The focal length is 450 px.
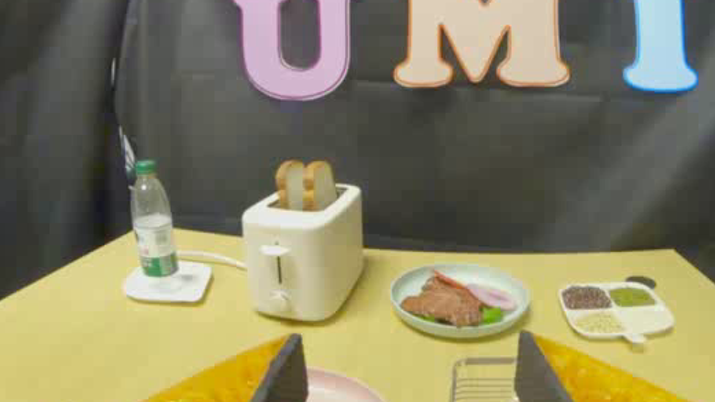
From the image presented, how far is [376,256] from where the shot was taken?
2.685 ft

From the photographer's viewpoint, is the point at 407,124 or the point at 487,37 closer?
the point at 487,37

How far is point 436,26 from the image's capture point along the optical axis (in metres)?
0.81

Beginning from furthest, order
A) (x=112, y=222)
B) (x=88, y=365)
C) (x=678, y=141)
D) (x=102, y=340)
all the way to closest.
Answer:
(x=112, y=222)
(x=678, y=141)
(x=102, y=340)
(x=88, y=365)

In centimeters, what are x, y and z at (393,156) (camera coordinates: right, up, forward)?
(7.3, 10.3, 90.7)

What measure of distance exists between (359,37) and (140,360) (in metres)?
0.76

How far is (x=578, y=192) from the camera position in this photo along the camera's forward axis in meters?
0.83

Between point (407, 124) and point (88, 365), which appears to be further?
point (407, 124)

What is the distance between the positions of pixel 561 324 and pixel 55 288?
80.3 cm

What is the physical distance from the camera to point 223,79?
0.94 meters

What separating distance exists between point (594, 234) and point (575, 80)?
0.36m

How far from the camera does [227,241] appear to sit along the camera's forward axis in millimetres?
878

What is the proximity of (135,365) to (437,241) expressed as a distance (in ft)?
2.16

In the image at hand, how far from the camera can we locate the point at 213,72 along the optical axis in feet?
3.09

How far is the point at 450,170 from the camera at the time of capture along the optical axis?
2.915 ft

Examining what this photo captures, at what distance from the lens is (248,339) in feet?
1.84

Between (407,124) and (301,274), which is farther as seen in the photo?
(407,124)

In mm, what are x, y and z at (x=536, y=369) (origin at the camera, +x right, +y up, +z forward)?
(53, -61, 121)

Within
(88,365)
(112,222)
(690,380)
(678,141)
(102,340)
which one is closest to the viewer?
(690,380)

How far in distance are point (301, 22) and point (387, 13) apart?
183 mm

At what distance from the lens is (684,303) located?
1.831 feet

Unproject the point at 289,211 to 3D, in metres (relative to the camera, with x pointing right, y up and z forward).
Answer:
(-0.091, -0.017, 0.598)

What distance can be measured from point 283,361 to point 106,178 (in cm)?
112.6
